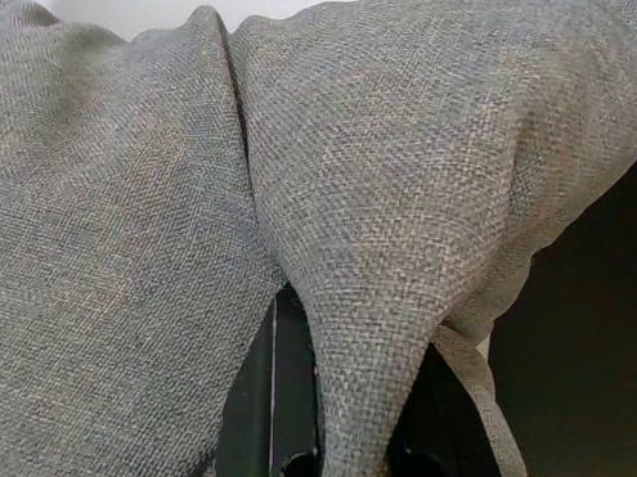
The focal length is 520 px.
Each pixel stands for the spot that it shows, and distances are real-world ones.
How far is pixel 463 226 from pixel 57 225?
0.278 feet

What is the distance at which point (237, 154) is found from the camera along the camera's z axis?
0.378 feet

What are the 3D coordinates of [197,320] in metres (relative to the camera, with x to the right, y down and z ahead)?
(-0.024, 0.016, 0.103)

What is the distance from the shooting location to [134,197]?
11.4 cm

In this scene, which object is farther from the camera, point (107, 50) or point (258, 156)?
point (107, 50)

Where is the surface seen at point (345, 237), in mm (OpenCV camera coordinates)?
(4, 0, 75)

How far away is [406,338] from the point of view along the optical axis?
67 mm

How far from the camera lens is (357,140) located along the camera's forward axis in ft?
0.277

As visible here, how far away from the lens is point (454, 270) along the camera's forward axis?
72 millimetres

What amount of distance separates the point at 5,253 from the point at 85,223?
0.057 feet

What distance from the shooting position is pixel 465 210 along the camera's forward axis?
0.074 m

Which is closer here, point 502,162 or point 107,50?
point 502,162

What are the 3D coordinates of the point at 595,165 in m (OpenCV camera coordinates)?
(0.059, -0.016, 0.114)

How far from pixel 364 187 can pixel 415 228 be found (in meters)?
0.011

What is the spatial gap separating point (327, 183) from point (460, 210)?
0.068 ft

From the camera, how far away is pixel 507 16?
0.349 ft

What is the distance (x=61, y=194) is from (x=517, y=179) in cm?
9.4

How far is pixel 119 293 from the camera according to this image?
10.3 centimetres

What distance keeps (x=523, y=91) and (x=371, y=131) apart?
26 millimetres

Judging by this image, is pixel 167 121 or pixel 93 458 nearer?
pixel 93 458

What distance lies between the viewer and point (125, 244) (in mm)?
109
